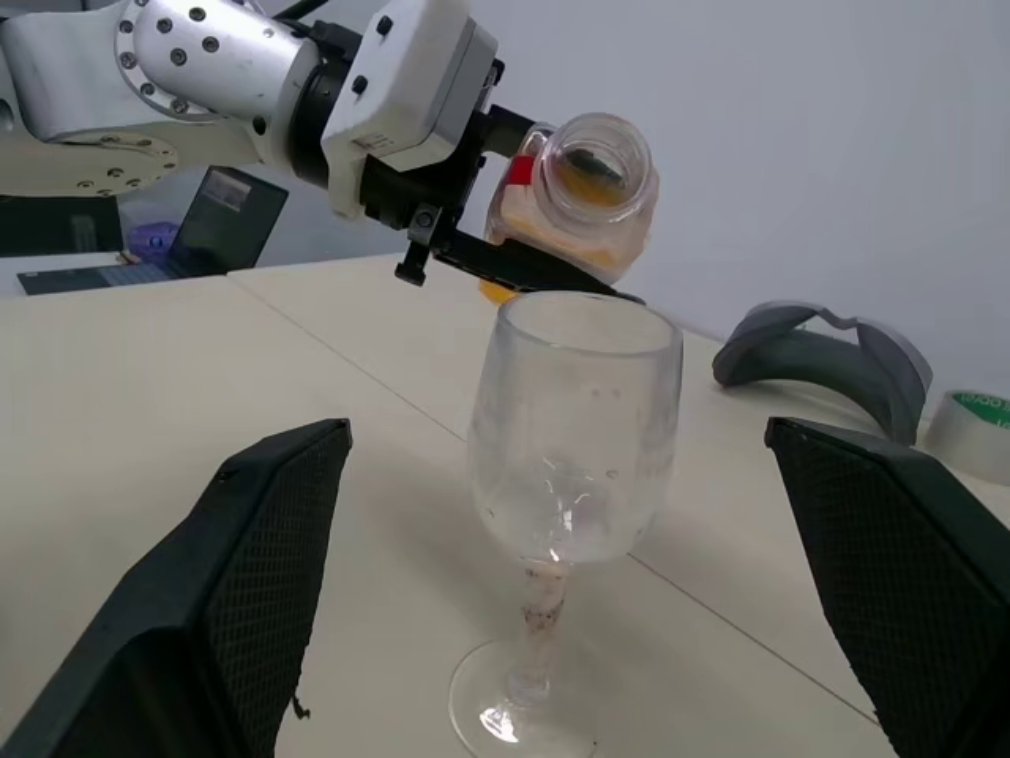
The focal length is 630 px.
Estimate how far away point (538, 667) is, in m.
0.26
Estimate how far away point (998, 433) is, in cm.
48.0
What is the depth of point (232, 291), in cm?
67.6
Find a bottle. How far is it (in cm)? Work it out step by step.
Position in the image: (576, 196)
Endpoints: (509, 164), (653, 214)
Span in pixels = √((653 - 509)² + (214 - 164)²) = 152 px
Actual span ≈ 5.2 cm
Distance = focal length × actual span / span in pixels = 630 × 5.2 / 152 = 21.6 cm
